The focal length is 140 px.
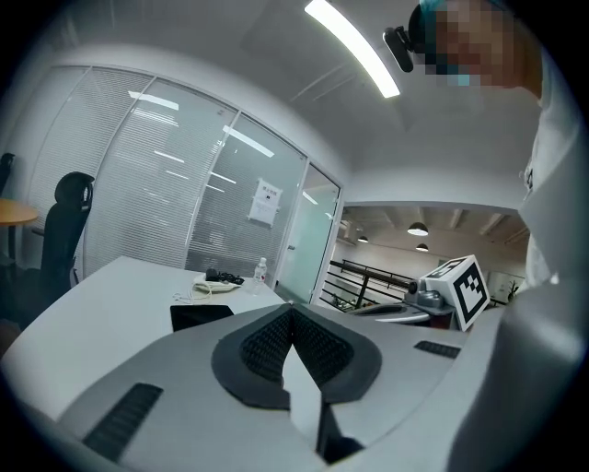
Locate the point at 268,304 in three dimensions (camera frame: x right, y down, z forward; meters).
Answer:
(-0.131, 0.369, 0.694)

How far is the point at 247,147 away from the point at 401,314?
1.77 m

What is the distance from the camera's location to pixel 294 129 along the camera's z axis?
1.71m

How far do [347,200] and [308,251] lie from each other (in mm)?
1234

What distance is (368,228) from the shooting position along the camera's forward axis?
4.22 metres

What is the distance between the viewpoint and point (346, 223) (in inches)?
175.20

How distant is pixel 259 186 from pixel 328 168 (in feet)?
4.29

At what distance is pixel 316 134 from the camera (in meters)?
1.94

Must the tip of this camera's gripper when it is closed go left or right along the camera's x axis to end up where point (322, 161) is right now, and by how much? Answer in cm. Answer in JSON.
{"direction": "right", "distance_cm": 47.8}

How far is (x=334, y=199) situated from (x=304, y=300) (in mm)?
1917

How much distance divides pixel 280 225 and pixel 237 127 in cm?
127.1

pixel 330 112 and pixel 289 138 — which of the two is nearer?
pixel 289 138

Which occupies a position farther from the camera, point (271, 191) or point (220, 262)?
point (271, 191)

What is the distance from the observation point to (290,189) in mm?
1785

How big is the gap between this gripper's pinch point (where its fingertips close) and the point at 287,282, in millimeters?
2340

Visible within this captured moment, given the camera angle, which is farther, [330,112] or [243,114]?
[330,112]

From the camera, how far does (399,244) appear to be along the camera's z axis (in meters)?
3.44

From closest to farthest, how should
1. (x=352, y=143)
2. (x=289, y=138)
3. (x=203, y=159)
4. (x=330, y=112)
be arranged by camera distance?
1. (x=203, y=159)
2. (x=289, y=138)
3. (x=330, y=112)
4. (x=352, y=143)

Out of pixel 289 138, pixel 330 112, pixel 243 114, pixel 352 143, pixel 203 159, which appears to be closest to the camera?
pixel 203 159

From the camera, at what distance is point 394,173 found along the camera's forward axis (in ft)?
6.15

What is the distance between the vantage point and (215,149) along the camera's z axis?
1177 millimetres

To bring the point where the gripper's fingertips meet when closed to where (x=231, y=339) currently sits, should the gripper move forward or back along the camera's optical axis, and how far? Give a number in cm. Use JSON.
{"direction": "back", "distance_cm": 5.7}

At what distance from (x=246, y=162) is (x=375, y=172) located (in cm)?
217.7

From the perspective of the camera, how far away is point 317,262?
92.23 inches

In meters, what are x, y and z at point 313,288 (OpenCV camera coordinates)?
(0.358, 0.912, 2.319)

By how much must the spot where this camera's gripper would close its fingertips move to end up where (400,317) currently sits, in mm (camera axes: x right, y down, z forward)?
(106, 33, 3)

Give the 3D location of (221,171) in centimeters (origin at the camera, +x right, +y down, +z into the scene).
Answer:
(-72.8, -66.2, 125.1)
